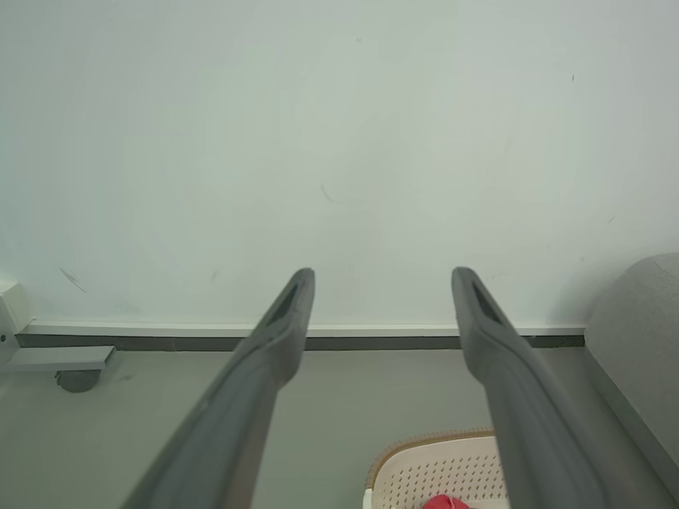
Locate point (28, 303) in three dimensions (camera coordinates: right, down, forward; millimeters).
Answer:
(-592, 94, 698)

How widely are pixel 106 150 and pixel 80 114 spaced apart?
5.9 cm

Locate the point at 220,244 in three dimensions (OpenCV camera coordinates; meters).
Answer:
(-0.219, -0.018, 0.670)

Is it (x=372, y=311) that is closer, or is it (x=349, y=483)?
(x=349, y=483)

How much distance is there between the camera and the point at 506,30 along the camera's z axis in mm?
527

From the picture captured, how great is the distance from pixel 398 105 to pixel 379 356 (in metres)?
0.525

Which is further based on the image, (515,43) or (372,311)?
(372,311)

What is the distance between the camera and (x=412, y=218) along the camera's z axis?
0.661 m

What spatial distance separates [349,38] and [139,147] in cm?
37.3

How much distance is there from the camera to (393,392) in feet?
2.283

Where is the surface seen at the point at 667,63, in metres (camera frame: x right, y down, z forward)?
(0.579, -0.344, 0.542)

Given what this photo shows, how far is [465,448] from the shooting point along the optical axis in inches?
18.49

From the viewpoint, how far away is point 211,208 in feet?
2.096

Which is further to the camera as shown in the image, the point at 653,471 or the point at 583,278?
the point at 583,278

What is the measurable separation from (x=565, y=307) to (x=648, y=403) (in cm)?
29.1

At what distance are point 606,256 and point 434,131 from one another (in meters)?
0.500

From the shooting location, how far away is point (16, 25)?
0.511 metres

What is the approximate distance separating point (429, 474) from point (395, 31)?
2.187 feet

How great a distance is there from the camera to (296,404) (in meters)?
0.666

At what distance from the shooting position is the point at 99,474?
1.773 feet

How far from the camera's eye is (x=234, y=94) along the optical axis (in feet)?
1.847
